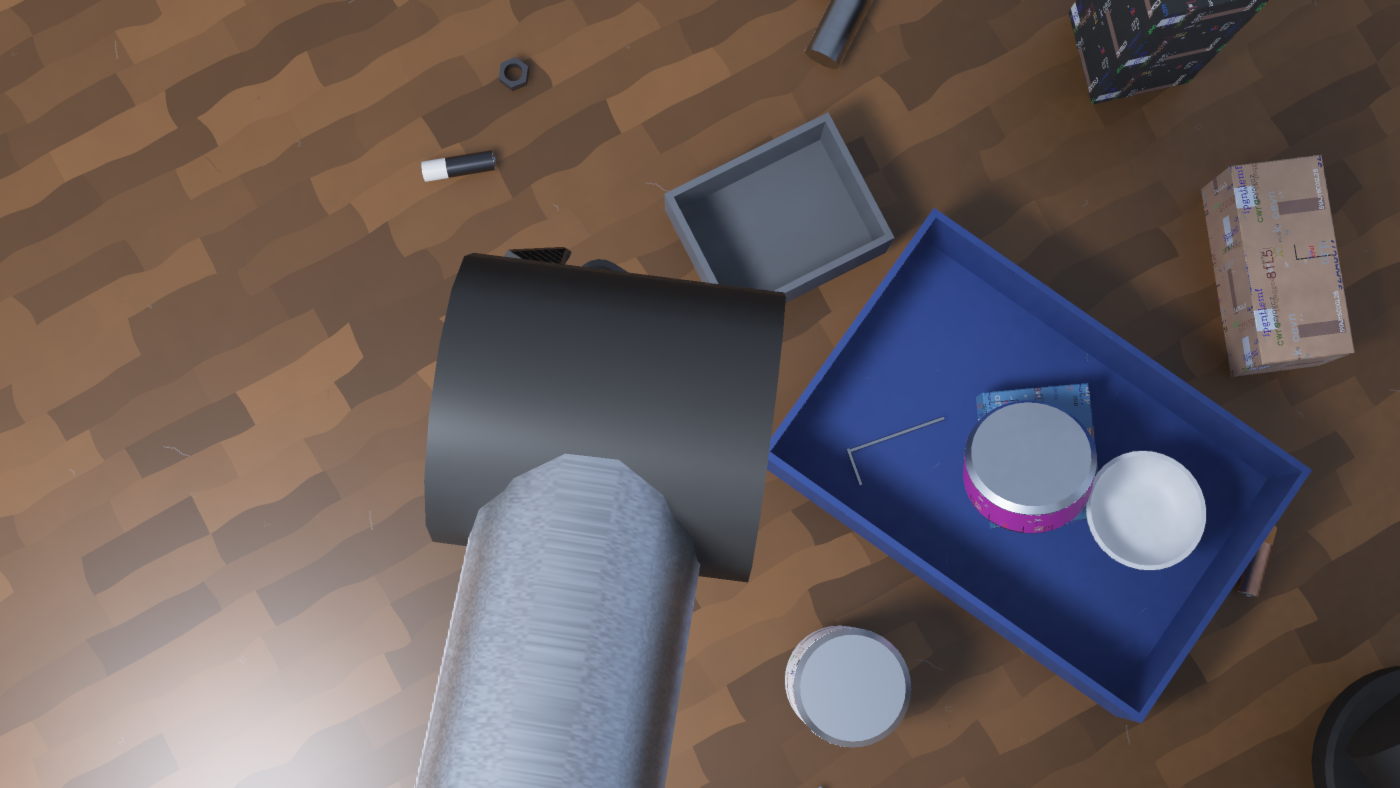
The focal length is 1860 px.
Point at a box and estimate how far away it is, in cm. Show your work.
Pixel: (1277, 266)
Edge pixels: (1260, 162), (1293, 368)
Size in the image = sqrt((1293 - 1260)**2 + (368 - 162)**2) = 209 px
Real size ~ 13.9 cm
Distance = focal length * real size / size in the image = 1860 * 13.9 / 209 = 123.7 cm
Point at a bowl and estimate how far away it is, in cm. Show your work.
Pixel: (1146, 510)
Edge pixels: (1091, 493), (1203, 528)
Size in the image = sqrt((1203 - 1091)**2 + (528 - 493)**2) = 117 px
Real size ~ 7.6 cm
Distance = focal length * real size / size in the image = 1860 * 7.6 / 117 = 120.8 cm
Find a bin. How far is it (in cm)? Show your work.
Pixel: (781, 215)
Edge pixels: (745, 154), (812, 289)
Size in the image = sqrt((812 - 745)**2 + (289 - 154)**2) = 151 px
Real size ~ 10.4 cm
Distance = focal length * real size / size in the image = 1860 * 10.4 / 151 = 128.1 cm
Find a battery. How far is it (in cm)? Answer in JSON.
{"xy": [1257, 568], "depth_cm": 126.9}
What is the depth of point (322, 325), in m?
1.297
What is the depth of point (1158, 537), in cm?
124.9
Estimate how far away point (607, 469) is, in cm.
63.5
